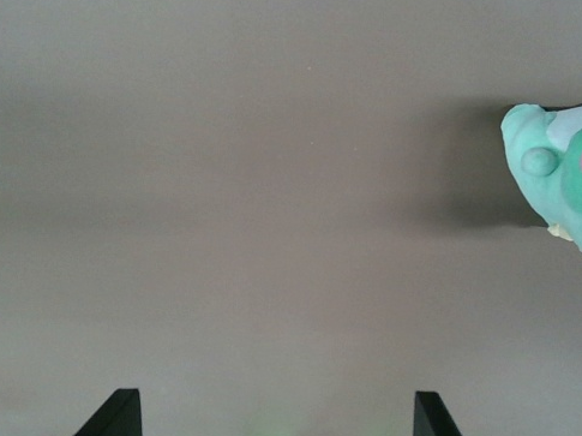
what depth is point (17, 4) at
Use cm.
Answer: roughly 42.9 centimeters
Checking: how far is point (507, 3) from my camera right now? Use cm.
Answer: roughly 39.0 centimeters
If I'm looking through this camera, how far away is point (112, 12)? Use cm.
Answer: roughly 42.5 centimeters
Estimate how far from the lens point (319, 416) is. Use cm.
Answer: roughly 61.6 centimeters
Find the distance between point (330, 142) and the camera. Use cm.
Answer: roughly 45.5 centimeters
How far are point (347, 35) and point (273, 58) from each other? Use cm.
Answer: roughly 7.0 centimeters
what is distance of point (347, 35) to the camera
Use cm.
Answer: roughly 41.3 centimeters
